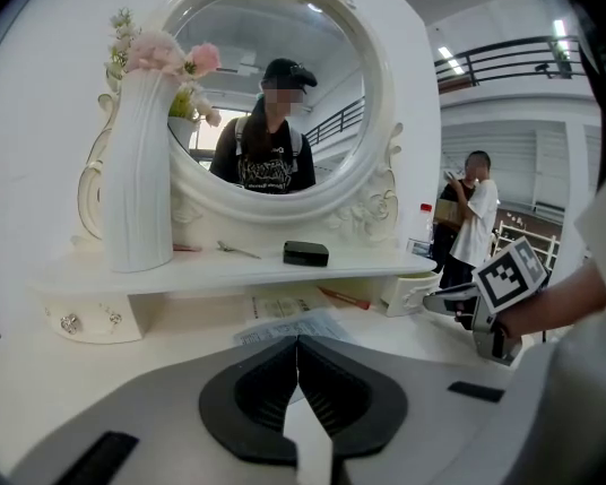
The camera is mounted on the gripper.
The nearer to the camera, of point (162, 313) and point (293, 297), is point (162, 313).
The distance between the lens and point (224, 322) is 0.21 metres.
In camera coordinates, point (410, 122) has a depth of 0.41 metres.
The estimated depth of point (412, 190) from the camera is 0.47 metres.
